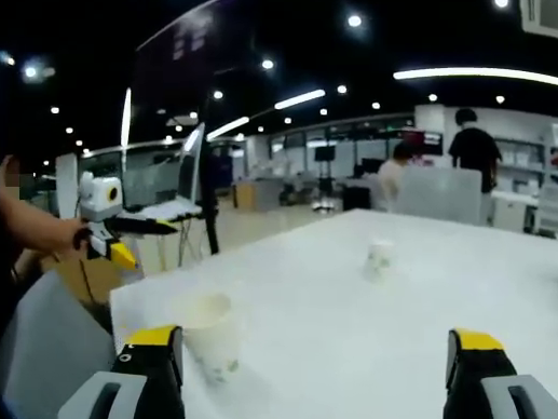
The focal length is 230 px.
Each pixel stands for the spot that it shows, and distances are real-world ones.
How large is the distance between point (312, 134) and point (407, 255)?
5.63 metres

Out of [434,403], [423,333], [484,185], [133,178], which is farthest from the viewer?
[133,178]

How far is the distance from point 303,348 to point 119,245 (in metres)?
0.31

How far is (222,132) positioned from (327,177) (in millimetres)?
3150

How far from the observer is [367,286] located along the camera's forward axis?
422 mm

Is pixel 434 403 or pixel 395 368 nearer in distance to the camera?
pixel 434 403

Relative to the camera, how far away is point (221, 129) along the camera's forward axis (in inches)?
237.14

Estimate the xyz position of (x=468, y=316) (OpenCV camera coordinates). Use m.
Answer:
(0.312, 0.176, 0.252)

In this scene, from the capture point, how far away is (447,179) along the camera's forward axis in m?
0.88

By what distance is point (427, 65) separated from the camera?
2.56 m

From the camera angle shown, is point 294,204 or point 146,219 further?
point 294,204

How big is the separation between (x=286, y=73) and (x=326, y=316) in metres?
4.34

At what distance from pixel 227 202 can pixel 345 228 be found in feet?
18.45

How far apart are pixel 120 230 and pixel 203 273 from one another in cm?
26.5

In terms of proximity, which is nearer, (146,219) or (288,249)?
(146,219)

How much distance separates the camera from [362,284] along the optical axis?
43.2 centimetres

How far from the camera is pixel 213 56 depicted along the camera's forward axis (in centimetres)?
54.2

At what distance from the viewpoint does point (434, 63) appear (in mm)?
2498

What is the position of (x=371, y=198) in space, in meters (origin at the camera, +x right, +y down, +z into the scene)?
(1.762, -0.239, 4.135)

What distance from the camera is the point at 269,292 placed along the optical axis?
1.458 feet

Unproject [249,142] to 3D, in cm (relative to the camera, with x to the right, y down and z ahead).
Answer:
(-82.6, -184.5, 607.8)

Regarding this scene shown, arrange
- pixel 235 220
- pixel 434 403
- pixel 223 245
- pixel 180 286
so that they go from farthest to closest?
pixel 235 220, pixel 223 245, pixel 180 286, pixel 434 403

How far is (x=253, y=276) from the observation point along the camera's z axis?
0.52 meters
